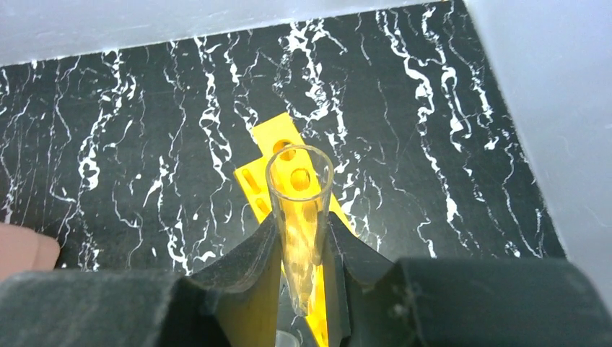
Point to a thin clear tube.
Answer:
(299, 203)

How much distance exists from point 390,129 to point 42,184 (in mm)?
436

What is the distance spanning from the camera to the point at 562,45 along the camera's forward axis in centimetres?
31.7

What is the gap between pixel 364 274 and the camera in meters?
0.072

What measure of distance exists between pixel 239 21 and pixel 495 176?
1.284 ft

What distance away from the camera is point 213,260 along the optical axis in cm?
35.2

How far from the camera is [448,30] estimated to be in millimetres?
439

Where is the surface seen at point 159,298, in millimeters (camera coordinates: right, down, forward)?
(-16, 13, 34)

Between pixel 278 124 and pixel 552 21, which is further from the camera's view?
pixel 552 21

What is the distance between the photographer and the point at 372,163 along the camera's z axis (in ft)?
1.255

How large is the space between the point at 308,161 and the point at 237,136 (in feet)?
0.984

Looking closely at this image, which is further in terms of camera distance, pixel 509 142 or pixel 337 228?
pixel 509 142

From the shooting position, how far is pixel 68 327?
30mm

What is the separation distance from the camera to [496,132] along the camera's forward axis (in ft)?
1.287

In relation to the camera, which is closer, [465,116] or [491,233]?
[491,233]

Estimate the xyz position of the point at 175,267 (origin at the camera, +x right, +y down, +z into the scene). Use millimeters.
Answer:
(-147, 102, 350)

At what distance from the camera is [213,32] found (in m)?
0.442

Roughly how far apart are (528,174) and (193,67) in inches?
17.81
